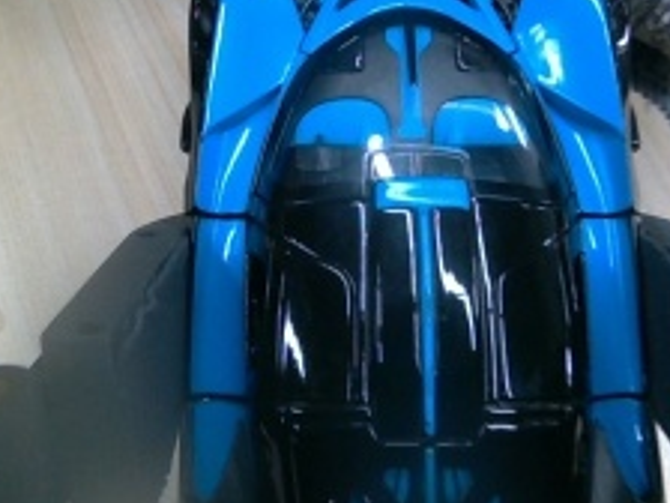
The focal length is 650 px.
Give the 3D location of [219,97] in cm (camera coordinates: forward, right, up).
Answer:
(8.2, -1.5, 2.0)

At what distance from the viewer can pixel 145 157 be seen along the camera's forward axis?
0.550ft

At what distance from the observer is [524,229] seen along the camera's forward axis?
0.255 feet

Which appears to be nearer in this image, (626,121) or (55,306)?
(626,121)

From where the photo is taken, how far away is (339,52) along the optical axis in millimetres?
84

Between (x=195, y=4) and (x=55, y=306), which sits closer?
(x=195, y=4)

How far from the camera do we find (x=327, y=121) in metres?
0.082

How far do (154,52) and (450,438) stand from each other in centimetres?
14.0

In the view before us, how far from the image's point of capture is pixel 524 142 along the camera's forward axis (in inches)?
3.17

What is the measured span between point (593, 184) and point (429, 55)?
0.026m

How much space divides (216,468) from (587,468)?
4.4 cm

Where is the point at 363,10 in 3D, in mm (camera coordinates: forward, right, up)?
(85, 4, 32)

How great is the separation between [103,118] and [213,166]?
0.339 feet

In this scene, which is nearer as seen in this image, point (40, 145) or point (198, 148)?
point (198, 148)

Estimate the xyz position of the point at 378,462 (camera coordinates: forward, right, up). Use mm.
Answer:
(76, 5, -24)

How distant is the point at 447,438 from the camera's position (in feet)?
0.247

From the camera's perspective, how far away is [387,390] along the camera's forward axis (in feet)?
0.248

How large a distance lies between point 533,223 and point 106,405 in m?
0.052

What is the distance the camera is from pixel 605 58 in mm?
81

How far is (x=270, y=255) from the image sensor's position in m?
0.080
